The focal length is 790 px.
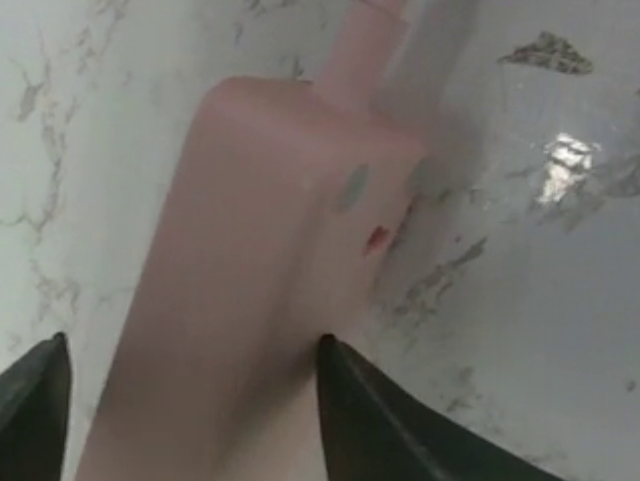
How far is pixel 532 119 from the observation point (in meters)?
0.144

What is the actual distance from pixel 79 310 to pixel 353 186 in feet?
0.359

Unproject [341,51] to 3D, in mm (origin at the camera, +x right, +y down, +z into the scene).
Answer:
(3, -31, 131)

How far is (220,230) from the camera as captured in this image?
12.4 centimetres

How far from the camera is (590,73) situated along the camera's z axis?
139mm

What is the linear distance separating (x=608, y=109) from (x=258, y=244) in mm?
63

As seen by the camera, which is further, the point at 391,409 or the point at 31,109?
the point at 31,109

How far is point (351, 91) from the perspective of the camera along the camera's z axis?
132mm

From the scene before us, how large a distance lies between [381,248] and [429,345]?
0.022m

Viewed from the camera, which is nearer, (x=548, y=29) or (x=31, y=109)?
(x=548, y=29)

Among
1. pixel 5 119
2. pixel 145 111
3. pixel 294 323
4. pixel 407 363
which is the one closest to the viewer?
pixel 294 323

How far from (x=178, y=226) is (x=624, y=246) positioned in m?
0.075

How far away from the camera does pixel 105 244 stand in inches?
7.74

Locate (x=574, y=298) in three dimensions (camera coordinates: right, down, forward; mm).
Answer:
(44, 10, 144)

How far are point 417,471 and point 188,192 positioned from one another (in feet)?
0.197

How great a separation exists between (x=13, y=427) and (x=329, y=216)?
0.055 m

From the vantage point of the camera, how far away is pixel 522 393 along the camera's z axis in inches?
5.93

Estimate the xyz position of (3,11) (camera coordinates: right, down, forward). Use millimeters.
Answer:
(-86, -63, 205)

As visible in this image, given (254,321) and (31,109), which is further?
(31,109)

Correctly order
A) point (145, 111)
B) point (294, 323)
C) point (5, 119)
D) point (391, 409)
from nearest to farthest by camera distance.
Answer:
point (391, 409)
point (294, 323)
point (145, 111)
point (5, 119)

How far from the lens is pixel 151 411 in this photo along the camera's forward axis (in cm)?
13.6

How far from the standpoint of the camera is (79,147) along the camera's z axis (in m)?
0.197

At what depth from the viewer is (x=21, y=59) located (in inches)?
8.03
